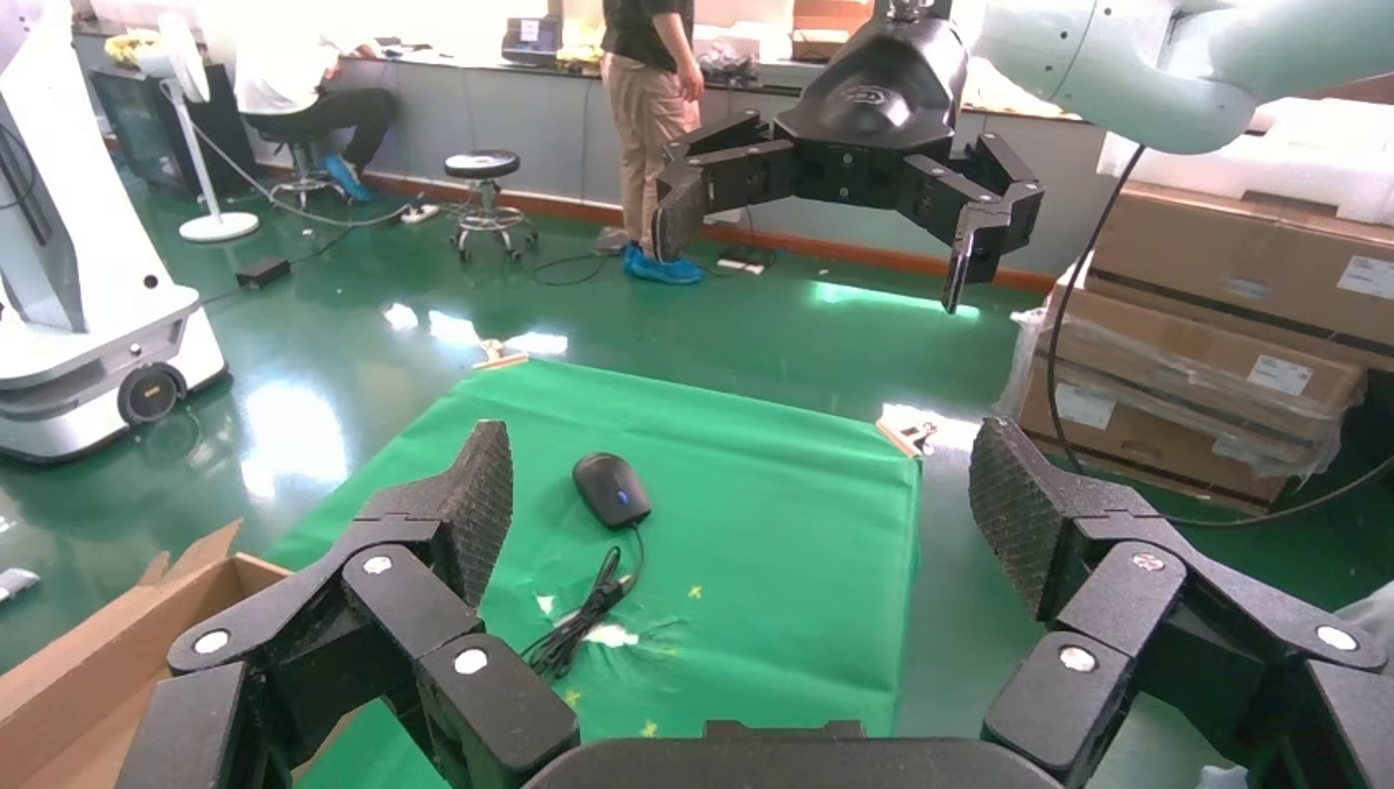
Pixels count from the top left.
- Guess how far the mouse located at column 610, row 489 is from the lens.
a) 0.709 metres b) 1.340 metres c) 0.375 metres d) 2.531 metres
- a)
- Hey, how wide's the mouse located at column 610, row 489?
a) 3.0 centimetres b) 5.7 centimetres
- b)
